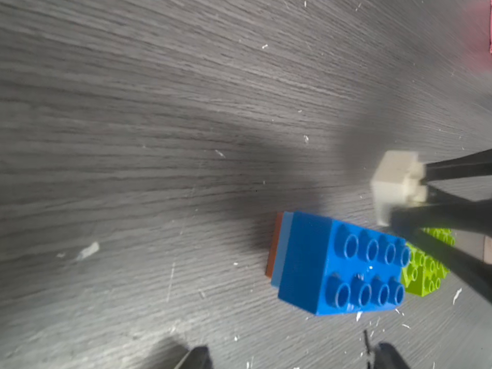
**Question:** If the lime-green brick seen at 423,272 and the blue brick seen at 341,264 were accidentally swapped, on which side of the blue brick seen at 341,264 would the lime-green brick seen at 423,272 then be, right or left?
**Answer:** left

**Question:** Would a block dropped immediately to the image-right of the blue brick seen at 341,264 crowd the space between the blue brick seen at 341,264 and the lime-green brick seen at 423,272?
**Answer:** yes

